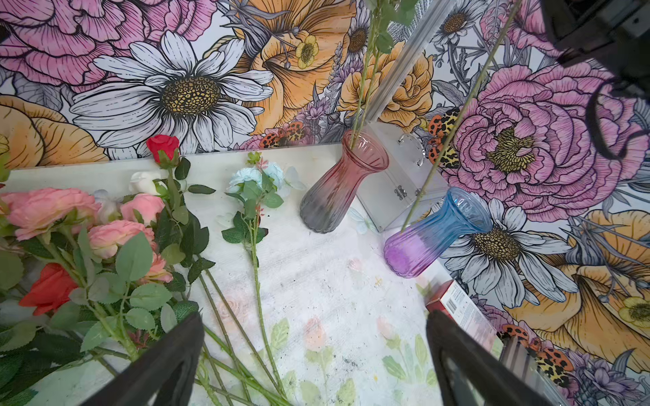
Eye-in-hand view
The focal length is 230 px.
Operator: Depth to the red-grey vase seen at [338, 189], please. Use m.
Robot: It's 0.455 m away.
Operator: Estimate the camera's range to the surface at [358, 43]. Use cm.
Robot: I'd say 56.9 cm.
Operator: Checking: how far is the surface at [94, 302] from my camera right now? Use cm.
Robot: Looks like 25.2 cm.
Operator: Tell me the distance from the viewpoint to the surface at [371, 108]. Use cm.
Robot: Maybe 79.8 cm.
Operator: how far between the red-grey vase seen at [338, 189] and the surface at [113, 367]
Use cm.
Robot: Best guess: 39.6 cm.
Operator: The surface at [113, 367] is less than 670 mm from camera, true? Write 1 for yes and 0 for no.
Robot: 1
